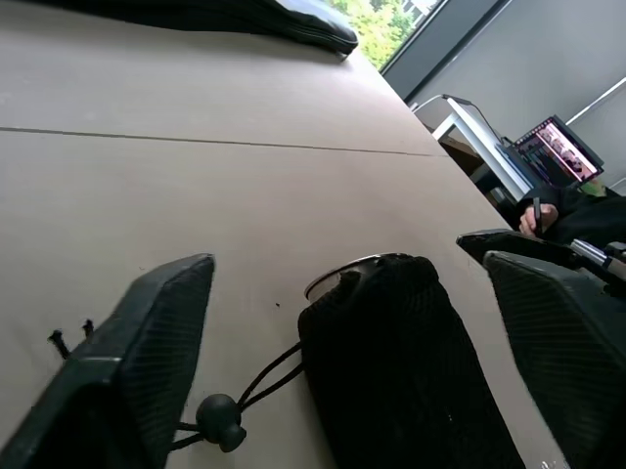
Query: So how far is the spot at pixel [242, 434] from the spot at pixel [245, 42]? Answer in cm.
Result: 35.7
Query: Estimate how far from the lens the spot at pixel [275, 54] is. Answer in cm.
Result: 40.7
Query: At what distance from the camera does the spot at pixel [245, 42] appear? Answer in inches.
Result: 14.8
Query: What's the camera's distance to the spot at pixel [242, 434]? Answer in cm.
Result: 13.0
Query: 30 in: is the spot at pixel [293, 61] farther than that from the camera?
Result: Nope.
